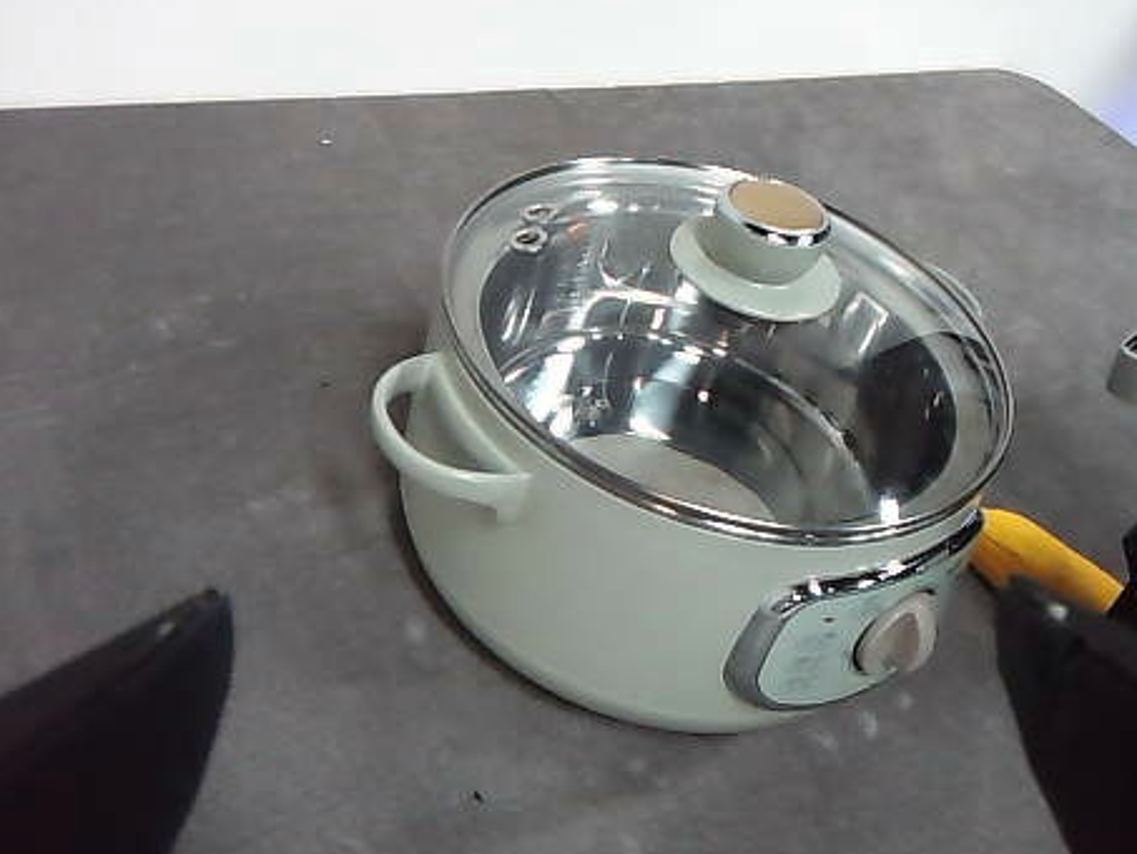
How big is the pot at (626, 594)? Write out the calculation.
Actual span ≈ 22.1 cm
Edges: (430, 340), (970, 559)
Apparent span = √((970 − 430)² + (559 − 340)²) = 583 px
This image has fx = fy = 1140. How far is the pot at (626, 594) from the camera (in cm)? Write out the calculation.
Depth = focal length × actual span ÷ apparent span = 1140 × 22.1 ÷ 583 = 43.2 cm
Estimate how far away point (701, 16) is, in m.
0.935
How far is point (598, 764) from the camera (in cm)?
45.7
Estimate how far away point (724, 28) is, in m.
0.957
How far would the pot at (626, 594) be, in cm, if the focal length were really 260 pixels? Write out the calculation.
Depth = focal length × actual span ÷ apparent span = 260 × 22.1 ÷ 583 = 9.9 cm
